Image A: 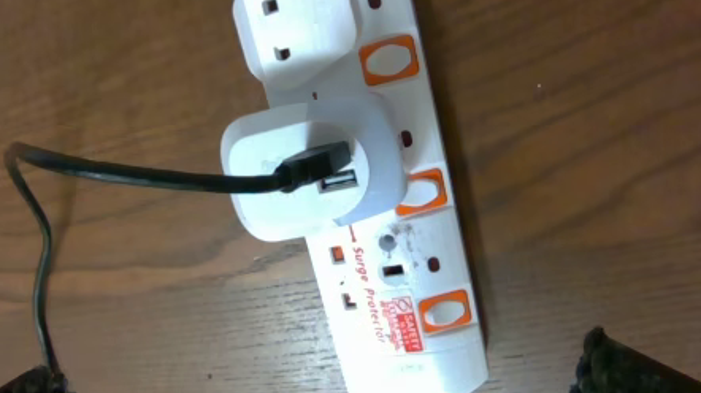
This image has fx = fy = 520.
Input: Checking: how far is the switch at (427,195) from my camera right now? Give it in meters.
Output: About 0.21 meters
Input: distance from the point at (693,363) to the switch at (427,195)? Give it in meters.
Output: About 0.14 meters
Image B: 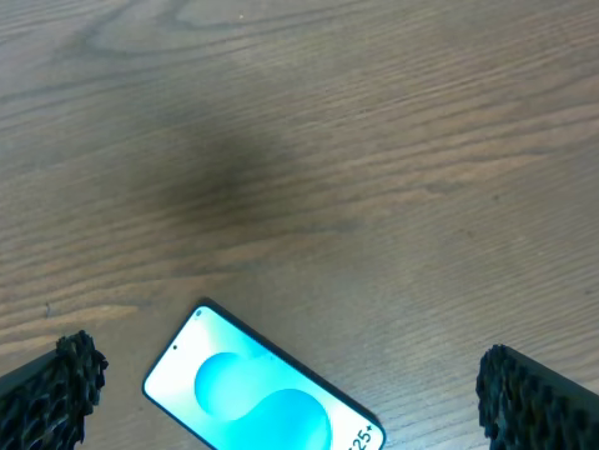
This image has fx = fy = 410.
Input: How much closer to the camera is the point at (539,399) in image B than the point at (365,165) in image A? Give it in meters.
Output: 0.10 meters
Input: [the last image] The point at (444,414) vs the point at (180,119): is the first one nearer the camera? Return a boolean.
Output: True
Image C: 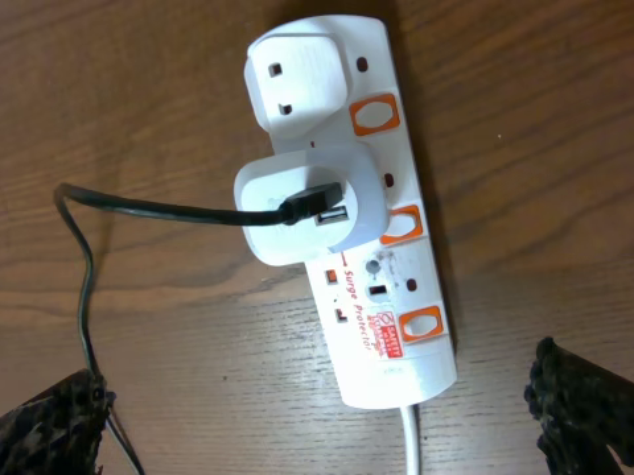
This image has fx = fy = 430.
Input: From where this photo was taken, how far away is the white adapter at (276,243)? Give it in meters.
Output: About 0.19 meters
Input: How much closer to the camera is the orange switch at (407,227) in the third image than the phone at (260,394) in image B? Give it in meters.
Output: 0.06 meters
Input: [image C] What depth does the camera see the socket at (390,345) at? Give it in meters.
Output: About 0.23 meters
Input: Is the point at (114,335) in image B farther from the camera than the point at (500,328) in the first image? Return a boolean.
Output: True
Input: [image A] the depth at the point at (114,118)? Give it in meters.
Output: About 0.26 meters
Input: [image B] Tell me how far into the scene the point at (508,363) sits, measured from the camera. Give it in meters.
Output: About 0.09 meters
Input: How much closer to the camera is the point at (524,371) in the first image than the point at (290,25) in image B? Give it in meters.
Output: 0.12 meters
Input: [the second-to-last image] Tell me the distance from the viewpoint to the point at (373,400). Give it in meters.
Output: About 0.28 meters
